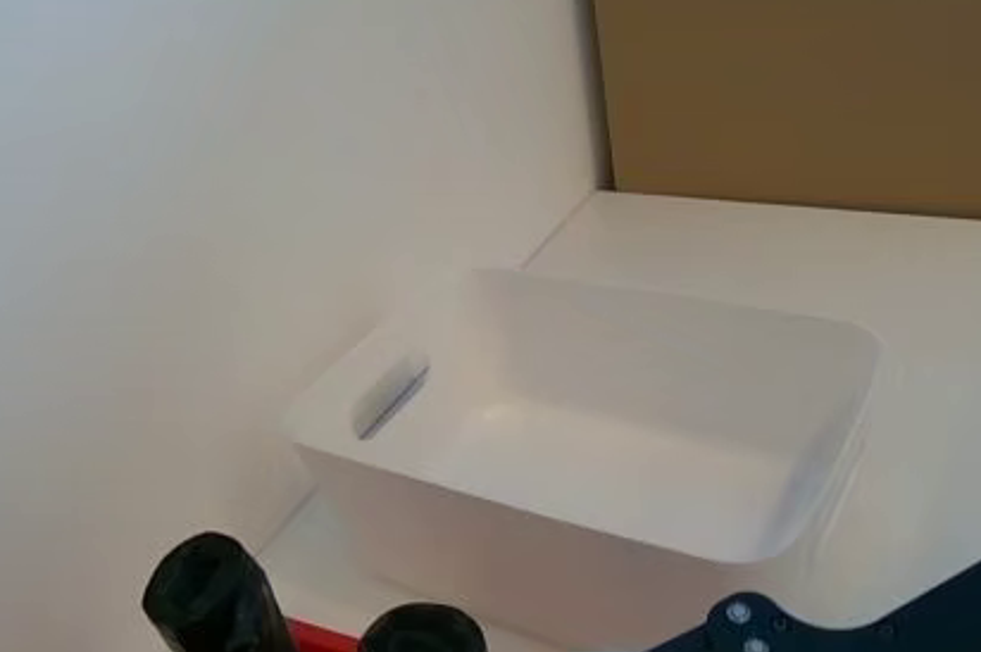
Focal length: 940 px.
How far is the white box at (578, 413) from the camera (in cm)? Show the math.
Physical size ≈ 21.9 cm
Edges: (543, 636), (599, 286)
Apparent size = √((599 − 543)² + (636 − 286)²) = 354 px
Distance from the camera = focal length × physical size / apparent size = 940 × 21.9 / 354 = 58.2 cm
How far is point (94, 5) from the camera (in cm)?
45.2
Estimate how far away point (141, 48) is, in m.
0.480
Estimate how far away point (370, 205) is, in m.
0.669
